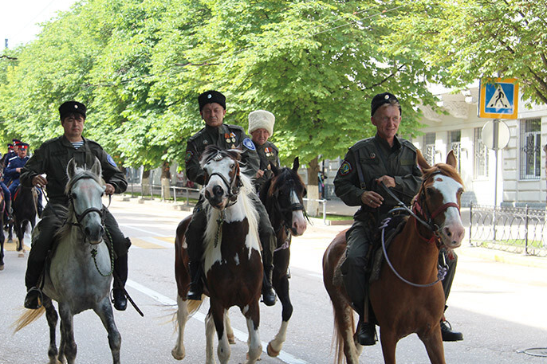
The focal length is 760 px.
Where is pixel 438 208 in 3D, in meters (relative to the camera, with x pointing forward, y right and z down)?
(4.90, 1.05, 0.17)

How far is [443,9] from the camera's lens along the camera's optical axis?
19.4 metres

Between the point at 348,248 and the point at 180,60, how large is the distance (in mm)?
30221

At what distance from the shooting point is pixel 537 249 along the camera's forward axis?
17369 millimetres

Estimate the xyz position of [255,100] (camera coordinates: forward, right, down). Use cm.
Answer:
(2707, -64, -287)

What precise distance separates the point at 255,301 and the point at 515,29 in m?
13.1

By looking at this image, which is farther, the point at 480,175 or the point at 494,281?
the point at 480,175

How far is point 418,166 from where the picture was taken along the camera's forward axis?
5.27m

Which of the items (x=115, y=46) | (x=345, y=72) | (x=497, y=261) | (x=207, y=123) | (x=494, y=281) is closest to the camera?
(x=207, y=123)

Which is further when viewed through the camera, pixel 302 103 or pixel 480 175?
pixel 480 175

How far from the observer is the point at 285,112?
27.3m

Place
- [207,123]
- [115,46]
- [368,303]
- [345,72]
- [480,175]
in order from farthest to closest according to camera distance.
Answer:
[115,46] → [480,175] → [345,72] → [207,123] → [368,303]

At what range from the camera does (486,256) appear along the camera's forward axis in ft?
59.1

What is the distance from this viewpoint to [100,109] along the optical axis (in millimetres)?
44984

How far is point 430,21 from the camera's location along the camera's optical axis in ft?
62.9

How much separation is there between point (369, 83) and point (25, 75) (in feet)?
159

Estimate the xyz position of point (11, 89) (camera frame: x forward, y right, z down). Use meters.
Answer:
(69.71, -24.07, -8.50)

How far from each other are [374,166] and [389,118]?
0.38 meters

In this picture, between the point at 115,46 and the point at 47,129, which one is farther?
the point at 47,129

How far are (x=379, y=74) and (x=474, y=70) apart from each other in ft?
30.4

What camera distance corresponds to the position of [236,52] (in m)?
28.8

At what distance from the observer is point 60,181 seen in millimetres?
7029

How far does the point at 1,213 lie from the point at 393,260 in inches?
476
